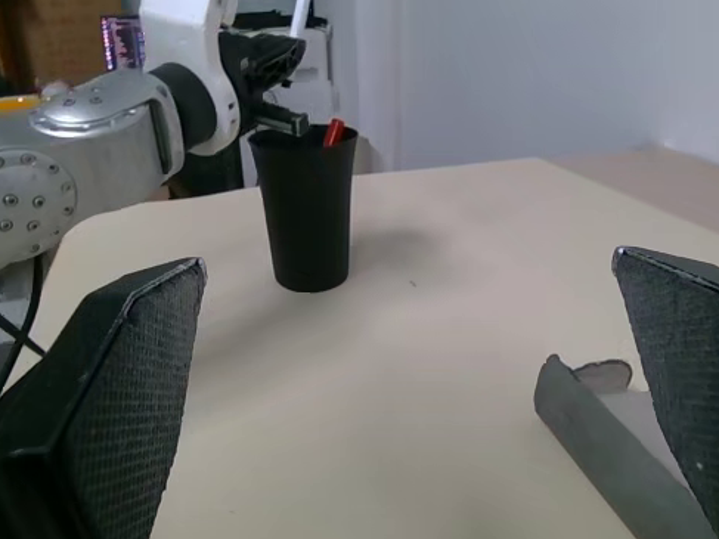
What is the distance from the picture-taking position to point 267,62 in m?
0.345

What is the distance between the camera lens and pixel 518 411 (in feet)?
1.034

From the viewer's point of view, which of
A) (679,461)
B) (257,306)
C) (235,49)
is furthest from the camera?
(257,306)

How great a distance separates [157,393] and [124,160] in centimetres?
22.2

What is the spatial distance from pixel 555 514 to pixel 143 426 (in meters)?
0.230

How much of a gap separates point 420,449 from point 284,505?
72 mm

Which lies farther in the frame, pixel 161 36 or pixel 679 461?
pixel 161 36

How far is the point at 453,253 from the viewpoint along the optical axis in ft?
1.627

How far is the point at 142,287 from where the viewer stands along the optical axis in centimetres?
7.8

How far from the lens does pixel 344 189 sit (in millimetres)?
423

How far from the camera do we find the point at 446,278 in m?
0.456

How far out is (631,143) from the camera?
835mm

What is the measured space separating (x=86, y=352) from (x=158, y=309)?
0.052ft

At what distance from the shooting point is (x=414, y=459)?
0.285 metres

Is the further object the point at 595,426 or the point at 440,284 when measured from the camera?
the point at 440,284

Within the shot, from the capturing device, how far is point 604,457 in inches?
10.10

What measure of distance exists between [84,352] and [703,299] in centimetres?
7.7

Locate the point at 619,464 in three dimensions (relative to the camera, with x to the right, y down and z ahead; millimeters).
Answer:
(109, 82, 247)

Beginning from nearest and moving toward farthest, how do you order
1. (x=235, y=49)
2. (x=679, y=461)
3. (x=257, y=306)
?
(x=679, y=461), (x=235, y=49), (x=257, y=306)

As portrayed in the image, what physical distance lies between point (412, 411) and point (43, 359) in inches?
10.59

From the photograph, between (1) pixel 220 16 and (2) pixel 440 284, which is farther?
(2) pixel 440 284

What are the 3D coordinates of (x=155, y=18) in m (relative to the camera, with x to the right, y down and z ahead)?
(-0.107, -0.133, 0.297)

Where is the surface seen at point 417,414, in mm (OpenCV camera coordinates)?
(31, 77, 315)
